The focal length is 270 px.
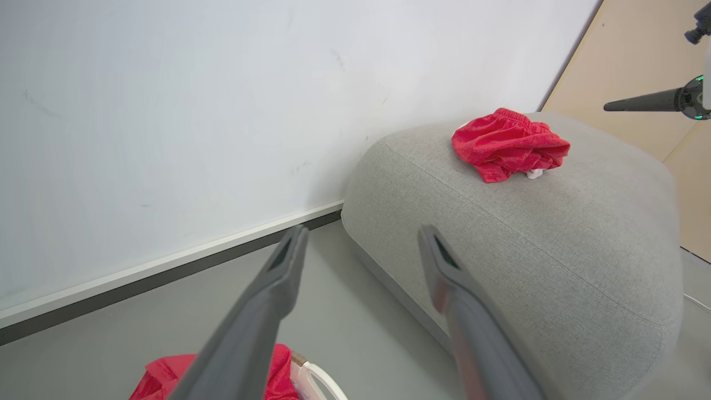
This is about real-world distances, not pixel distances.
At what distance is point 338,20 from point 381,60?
142 mm

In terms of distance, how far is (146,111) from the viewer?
0.362 m

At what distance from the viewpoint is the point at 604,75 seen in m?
1.260

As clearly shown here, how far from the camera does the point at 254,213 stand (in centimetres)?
60.0

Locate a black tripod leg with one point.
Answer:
(644,103)

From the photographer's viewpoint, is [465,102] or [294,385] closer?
[294,385]

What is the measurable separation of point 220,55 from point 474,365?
0.470 metres

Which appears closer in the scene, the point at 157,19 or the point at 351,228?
the point at 157,19

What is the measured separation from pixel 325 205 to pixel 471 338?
696 mm

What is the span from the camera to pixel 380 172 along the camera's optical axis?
0.514 meters

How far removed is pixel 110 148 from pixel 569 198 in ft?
2.263

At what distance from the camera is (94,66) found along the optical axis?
0.983 ft

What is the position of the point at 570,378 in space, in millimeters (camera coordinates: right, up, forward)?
(287, -222, 345)

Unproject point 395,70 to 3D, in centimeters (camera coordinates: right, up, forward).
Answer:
(9.3, 33.1, 62.4)

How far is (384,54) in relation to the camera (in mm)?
574

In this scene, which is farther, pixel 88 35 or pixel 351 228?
pixel 351 228

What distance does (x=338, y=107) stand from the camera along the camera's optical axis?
0.581m

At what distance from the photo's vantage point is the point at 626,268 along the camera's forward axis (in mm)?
342
